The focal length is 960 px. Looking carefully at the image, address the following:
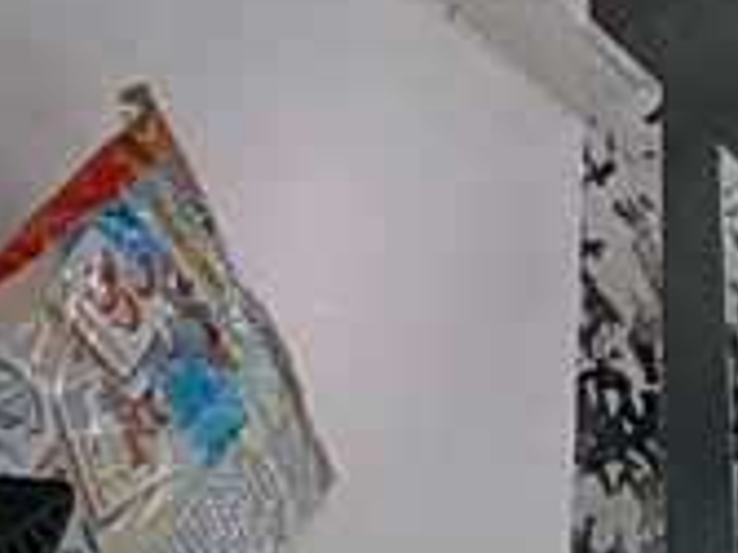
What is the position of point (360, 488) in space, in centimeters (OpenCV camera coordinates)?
(-0.3, 9.4, 43.6)

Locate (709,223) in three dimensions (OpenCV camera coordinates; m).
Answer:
(0.916, -0.144, 2.536)

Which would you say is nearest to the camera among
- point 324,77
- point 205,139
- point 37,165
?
point 37,165

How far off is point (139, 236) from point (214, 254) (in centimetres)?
3.6

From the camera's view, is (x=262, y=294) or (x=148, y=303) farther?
(x=262, y=294)

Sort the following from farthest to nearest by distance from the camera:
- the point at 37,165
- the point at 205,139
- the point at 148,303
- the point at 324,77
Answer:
the point at 324,77, the point at 205,139, the point at 37,165, the point at 148,303

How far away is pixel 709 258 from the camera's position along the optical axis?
248.8 cm

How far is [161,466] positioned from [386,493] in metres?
0.162

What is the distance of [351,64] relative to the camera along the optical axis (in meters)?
0.495

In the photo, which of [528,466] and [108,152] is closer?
[108,152]

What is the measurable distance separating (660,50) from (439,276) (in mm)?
2290

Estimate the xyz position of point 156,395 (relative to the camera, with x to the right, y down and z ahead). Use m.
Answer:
(-0.066, 0.037, 0.305)

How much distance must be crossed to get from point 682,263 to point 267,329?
2173mm

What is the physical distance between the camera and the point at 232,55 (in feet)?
1.438

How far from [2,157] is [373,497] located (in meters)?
0.216

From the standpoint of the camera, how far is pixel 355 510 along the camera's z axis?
0.430 meters

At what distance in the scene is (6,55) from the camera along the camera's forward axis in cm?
35.9

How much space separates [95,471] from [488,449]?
258mm

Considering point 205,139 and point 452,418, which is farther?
point 452,418

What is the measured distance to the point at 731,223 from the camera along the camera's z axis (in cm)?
265.0

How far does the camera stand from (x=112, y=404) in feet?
0.967

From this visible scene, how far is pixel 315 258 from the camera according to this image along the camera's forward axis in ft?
1.471

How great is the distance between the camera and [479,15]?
1.898ft
